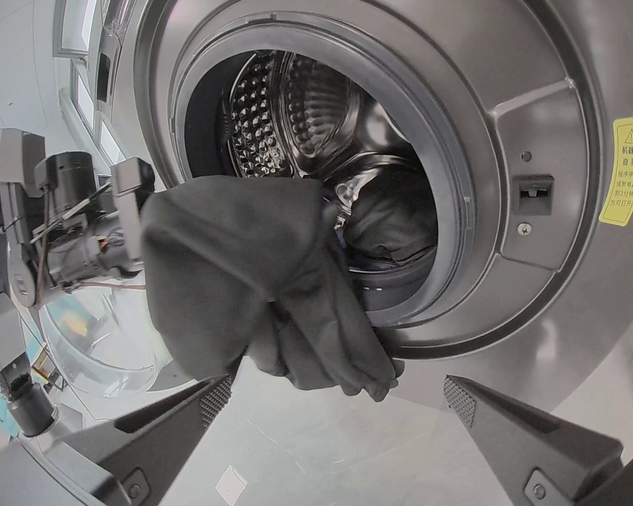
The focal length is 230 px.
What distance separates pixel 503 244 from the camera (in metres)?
0.114

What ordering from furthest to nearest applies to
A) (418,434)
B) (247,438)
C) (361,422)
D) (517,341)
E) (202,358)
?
(247,438) → (361,422) → (418,434) → (517,341) → (202,358)

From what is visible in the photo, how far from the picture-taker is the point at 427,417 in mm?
379

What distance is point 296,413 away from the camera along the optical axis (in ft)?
1.724

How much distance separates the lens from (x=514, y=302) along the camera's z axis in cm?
13.2

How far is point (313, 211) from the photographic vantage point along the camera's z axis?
0.166m

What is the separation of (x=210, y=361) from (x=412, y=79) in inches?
7.28

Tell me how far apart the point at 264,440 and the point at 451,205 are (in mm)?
675

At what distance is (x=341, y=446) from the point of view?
40.9cm

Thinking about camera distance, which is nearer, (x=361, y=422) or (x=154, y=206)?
(x=154, y=206)

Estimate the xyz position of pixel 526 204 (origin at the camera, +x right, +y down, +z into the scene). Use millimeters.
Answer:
(111, -27, 93)

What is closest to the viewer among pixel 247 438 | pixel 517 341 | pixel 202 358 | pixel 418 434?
pixel 202 358

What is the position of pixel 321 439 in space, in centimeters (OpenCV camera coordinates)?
(0.5, 43.4, 44.2)

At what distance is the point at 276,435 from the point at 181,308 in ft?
1.889

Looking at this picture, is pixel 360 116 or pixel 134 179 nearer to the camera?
pixel 134 179

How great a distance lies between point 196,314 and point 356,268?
0.262 metres

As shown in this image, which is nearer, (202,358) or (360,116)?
(202,358)

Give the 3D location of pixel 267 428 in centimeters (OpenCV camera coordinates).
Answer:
(-13.9, 47.2, 52.0)

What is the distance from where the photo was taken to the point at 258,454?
0.464 metres

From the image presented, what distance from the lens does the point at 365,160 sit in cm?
43.6

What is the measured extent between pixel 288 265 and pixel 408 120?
11.1 cm

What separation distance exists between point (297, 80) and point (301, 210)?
399 millimetres

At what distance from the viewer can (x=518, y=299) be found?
128mm
